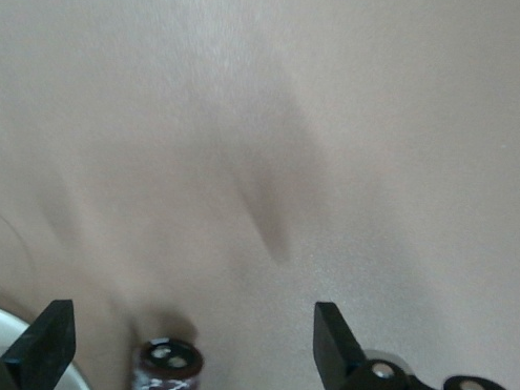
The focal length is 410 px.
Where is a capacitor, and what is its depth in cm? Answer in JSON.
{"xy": [166, 364], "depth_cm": 17.2}
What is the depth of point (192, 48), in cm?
17.4
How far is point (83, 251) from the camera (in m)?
0.187
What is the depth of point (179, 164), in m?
0.180
